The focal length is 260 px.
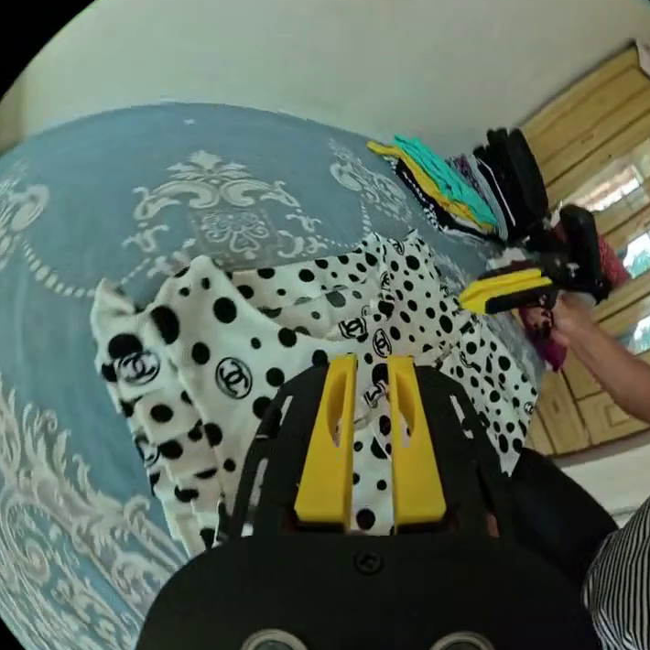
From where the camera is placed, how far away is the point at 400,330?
16.48 inches

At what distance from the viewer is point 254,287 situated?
0.350m

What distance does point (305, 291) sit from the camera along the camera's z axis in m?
0.383

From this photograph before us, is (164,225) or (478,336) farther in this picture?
(478,336)

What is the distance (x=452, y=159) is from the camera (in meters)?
1.084

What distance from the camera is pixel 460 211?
2.515 ft

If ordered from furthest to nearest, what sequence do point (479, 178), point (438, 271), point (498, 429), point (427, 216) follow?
1. point (479, 178)
2. point (427, 216)
3. point (438, 271)
4. point (498, 429)

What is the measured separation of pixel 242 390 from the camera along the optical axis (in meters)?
0.271

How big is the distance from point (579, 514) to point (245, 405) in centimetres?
66.8

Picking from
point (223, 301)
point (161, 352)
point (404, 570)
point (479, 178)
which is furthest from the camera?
point (479, 178)

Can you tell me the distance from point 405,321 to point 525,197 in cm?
109.4

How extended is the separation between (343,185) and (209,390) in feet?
1.969

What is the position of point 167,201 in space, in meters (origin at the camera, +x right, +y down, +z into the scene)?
(-0.263, -0.208, 0.368)

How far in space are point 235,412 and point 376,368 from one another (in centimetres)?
19.4

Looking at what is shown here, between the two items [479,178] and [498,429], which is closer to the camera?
[498,429]

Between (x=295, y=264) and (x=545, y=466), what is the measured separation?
66.4 cm

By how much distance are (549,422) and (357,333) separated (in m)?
2.187

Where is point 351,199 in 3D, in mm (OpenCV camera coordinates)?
(55, -314, 613)

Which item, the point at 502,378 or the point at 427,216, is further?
the point at 427,216

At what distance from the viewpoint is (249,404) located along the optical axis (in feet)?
0.875

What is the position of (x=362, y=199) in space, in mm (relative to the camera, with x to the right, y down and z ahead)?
(89, -332, 642)

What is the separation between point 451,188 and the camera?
2.434 ft

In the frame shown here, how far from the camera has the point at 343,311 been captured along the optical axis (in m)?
0.397
